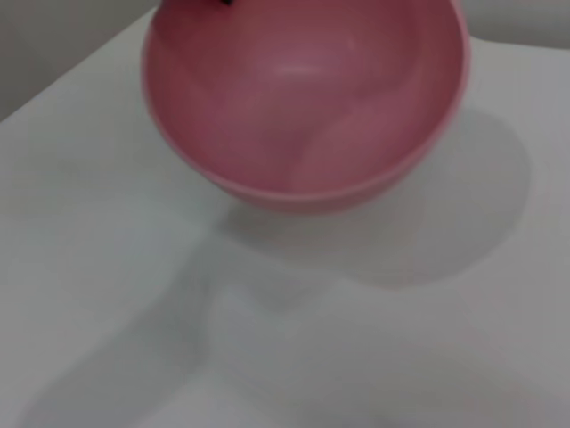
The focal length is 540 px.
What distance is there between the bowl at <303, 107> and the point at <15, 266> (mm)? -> approximately 247 millimetres
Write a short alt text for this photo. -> A pink bowl above a plain white surface, with soft shadows falling on it.
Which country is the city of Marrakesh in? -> Morocco
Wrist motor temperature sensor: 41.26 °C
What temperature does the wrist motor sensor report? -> The wrist motor sensor reports 41.26 °C.
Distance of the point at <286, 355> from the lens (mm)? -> approximately 294 millimetres
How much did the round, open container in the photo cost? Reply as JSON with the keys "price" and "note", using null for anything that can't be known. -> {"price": null, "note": "The price can't be told from the photo."}
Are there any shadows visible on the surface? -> Yes, there are shadows.
